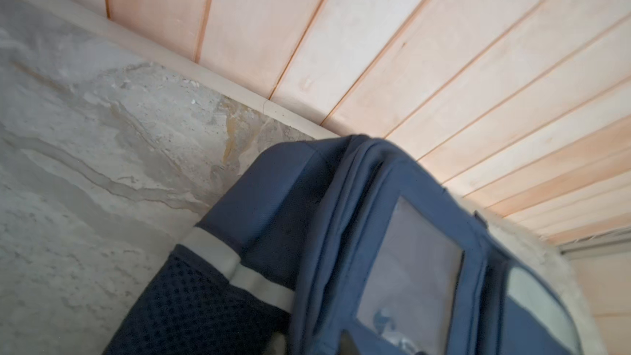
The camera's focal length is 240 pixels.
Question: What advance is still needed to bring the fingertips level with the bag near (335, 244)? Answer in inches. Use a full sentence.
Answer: In the gripper's forward direction, the gap from the tips to the bag near (335, 244) measures 1.3in.

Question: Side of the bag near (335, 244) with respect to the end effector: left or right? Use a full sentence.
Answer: Horizontally, the bag near (335, 244) is offset from the gripper to the right.

